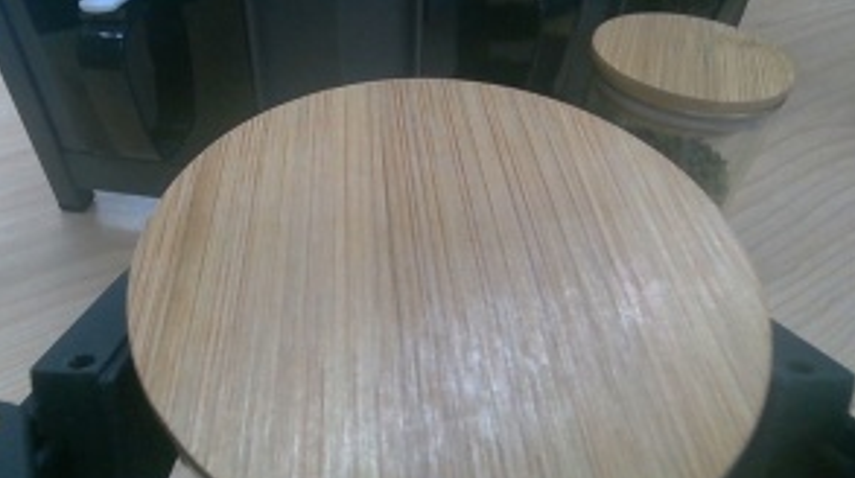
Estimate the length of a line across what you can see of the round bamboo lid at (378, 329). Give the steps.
Physical size ≈ 5.9 cm
Edges: (132, 329), (765, 329)
Size in the image = 765 - 132 = 633 px
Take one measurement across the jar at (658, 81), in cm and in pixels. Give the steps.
Physical size ≈ 6.2 cm
Edges: (593, 49), (760, 132)
Size in the image = √((760 - 593)² + (132 - 49)²) = 186 px
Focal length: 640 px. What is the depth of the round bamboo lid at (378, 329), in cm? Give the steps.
Depth = focal length · physical size / size in the image = 640 · 5.9 / 633 = 6.0 cm
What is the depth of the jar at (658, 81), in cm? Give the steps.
Depth = focal length · physical size / size in the image = 640 · 6.2 / 186 = 21.3 cm
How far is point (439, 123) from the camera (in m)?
0.080
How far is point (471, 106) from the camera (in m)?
0.082
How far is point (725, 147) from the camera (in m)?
0.214
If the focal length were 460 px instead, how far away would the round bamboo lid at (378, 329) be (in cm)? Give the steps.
Depth = focal length · physical size / size in the image = 460 · 5.9 / 633 = 4.3 cm
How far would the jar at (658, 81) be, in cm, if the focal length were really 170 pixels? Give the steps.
Depth = focal length · physical size / size in the image = 170 · 6.2 / 186 = 5.7 cm
